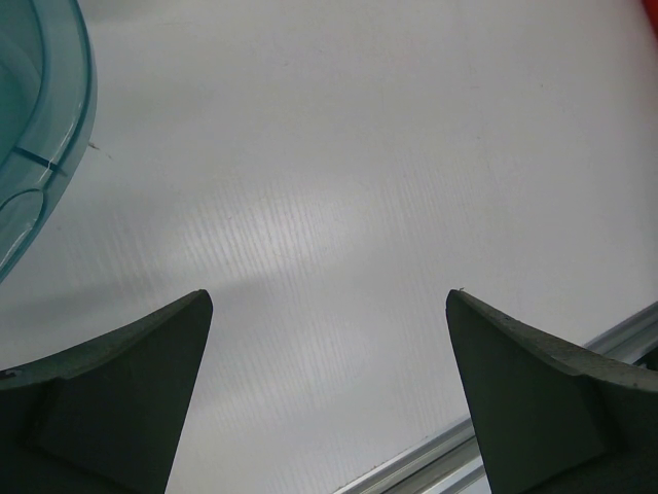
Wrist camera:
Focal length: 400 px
The point at [209, 26]: less than 20 inches from camera? True or false? True
Give me the direct distance from the point at [223, 22] to the point at [97, 270]. About 6.9 inches
If I'm looking through this camera, how far away is the point at [427, 200]? About 12.8 inches
Which one's further back, the point at [165, 290] or the point at [316, 471]? The point at [316, 471]
So how far away from us is the point at [223, 22] in this picture? About 10.2 inches
The point at [97, 270] — depth? About 9.1 inches
Between the point at [427, 200] and the point at [378, 70], what's the distance? About 4.2 inches
